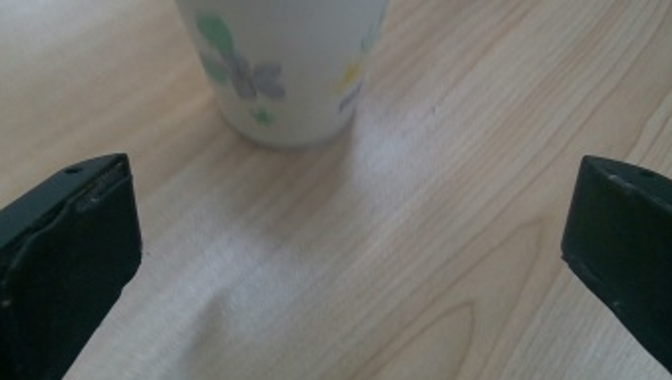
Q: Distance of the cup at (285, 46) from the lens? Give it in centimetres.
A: 10.5 cm.
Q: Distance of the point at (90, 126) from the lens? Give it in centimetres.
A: 15.4 cm.
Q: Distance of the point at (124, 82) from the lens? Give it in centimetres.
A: 16.4 cm.
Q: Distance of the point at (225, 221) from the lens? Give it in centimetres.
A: 14.2 cm.
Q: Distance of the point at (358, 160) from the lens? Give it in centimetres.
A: 15.5 cm.
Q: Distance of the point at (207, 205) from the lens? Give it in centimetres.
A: 14.4 cm.
